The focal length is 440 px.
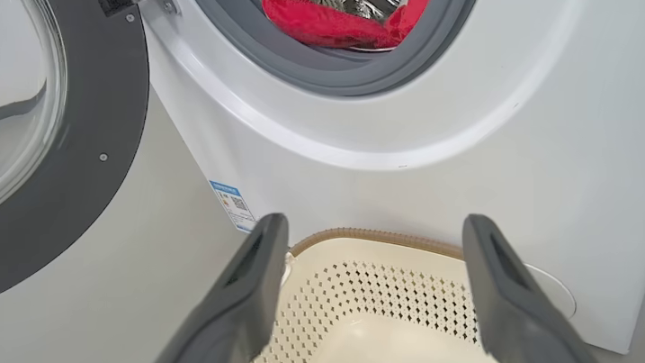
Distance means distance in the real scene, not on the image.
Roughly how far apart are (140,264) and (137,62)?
1.405 ft

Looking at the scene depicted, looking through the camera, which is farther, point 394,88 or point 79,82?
point 79,82

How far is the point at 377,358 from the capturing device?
0.534 meters

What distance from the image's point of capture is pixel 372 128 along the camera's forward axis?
0.451 meters

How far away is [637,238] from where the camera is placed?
33.2 cm

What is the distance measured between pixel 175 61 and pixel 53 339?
1.639 ft

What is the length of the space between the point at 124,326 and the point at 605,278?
65.1cm

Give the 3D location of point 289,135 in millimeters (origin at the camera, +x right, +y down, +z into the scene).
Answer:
(-39, -55, 528)

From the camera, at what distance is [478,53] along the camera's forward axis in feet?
1.081

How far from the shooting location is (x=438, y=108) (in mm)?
385

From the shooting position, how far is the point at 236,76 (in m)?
0.522

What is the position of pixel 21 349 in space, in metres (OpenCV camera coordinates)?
(-0.472, 0.263, 0.734)

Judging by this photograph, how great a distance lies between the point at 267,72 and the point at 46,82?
8.68 inches

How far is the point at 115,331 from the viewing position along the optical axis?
697 millimetres

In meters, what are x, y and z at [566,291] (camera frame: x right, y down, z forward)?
(0.238, 0.108, 0.418)

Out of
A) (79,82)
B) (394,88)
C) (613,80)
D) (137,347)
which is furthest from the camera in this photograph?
(137,347)

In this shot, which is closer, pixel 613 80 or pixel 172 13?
pixel 613 80

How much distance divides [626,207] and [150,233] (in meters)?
0.778

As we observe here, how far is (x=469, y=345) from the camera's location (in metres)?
0.499

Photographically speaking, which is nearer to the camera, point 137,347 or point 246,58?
point 246,58

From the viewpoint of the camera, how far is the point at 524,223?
15.44 inches

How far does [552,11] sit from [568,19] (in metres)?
0.014

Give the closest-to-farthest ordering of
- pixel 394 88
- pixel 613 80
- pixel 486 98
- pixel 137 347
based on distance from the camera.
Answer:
pixel 613 80 < pixel 486 98 < pixel 394 88 < pixel 137 347
